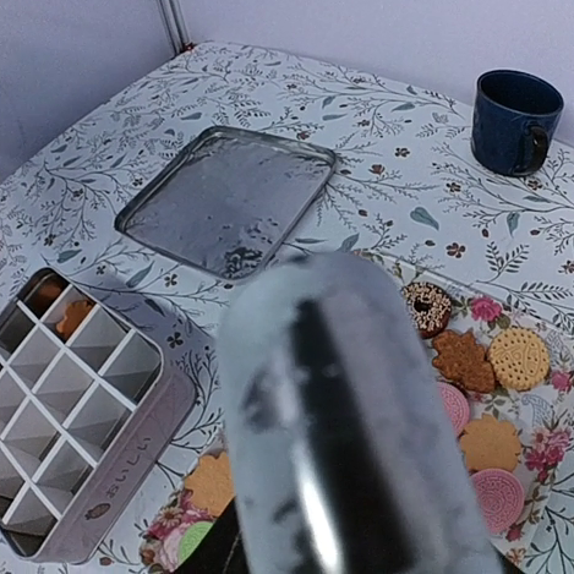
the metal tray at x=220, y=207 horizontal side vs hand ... Left
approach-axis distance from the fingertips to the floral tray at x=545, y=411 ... 5.2 inches
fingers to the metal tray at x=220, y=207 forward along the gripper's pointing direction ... 12.9 inches
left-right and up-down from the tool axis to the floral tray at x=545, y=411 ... Right by 5.8 inches, then down by 4.3 inches
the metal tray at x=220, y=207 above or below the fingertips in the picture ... Above
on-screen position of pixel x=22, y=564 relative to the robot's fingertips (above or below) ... Below
